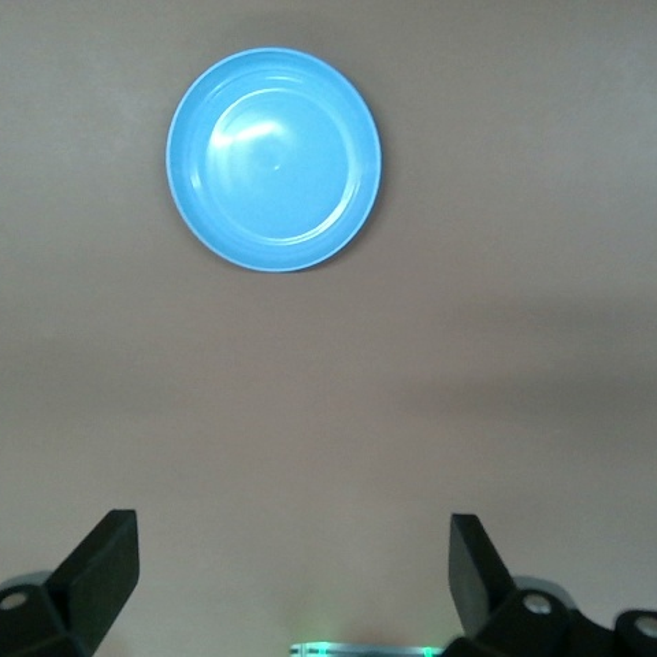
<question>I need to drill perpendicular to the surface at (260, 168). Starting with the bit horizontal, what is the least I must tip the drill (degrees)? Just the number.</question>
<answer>89</answer>
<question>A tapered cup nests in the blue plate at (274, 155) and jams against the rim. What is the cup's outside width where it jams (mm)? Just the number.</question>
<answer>188</answer>
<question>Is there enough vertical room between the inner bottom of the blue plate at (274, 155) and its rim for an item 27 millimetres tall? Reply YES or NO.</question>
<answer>NO</answer>
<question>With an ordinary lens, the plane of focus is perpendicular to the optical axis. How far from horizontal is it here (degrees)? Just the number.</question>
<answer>15</answer>
